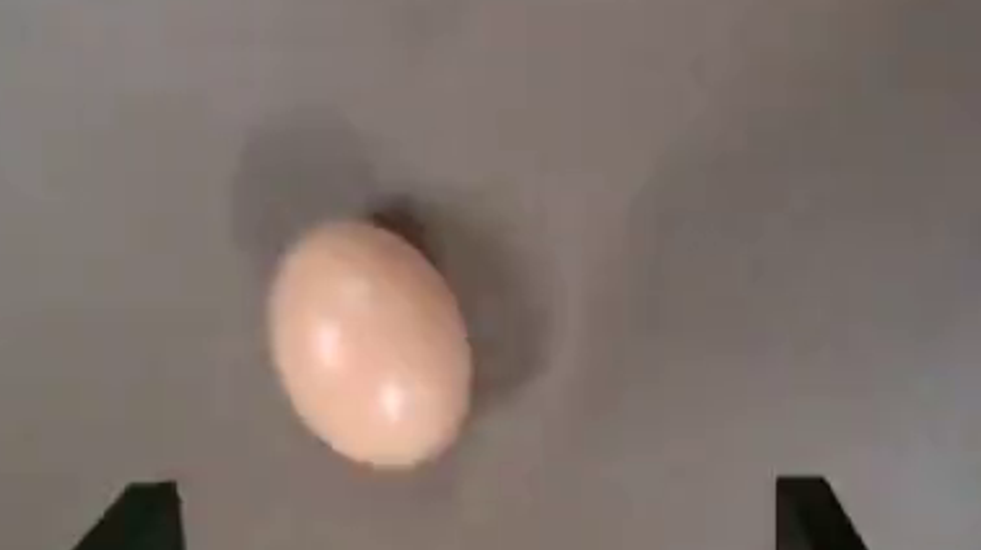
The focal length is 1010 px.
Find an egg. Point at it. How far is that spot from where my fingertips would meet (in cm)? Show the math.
Where the fingertips would meet: pixel (488, 486), depth ≈ 15.6 cm
Egg: pixel (369, 343), depth ≈ 21.9 cm
Forward = object depth - fingertip depth = 21.9 - 15.6 = 6.3 cm
Right of the fingertips ≈ -2.9 cm
Down from the fingertips ≈ -0.9 cm
Distance = √(forward² + right² + down²) = √(6.3² + (-2.9)² + (-0.9)²) = 7.0 cm
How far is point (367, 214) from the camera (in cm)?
25.0
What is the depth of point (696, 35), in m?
0.24
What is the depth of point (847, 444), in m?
0.26
